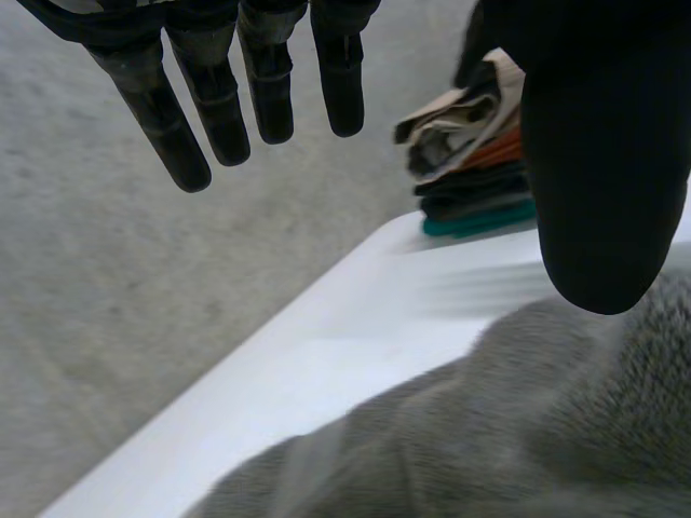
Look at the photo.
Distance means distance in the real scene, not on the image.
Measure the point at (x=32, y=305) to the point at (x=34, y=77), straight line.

29.6cm.

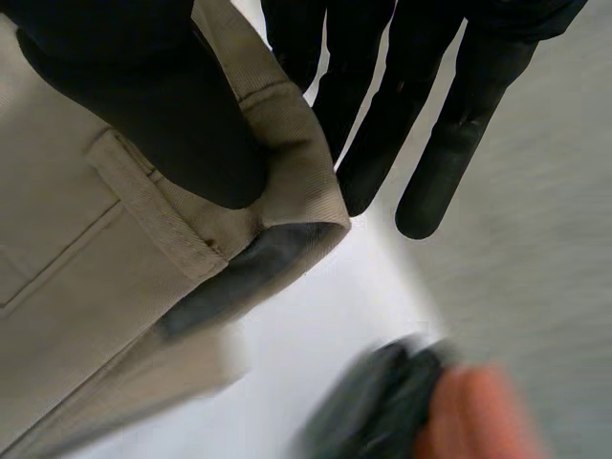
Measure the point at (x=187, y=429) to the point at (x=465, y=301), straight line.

53.5cm.

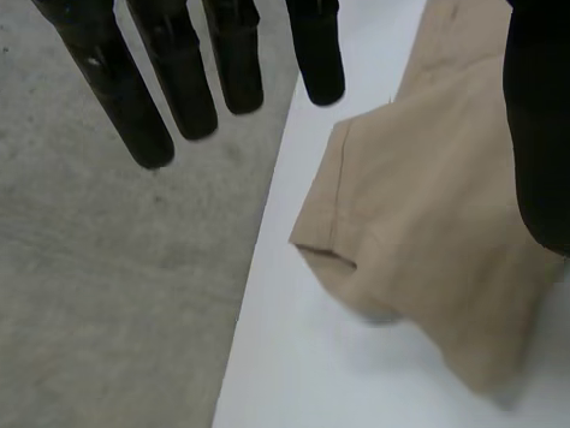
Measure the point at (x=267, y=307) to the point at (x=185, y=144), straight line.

28.0cm.

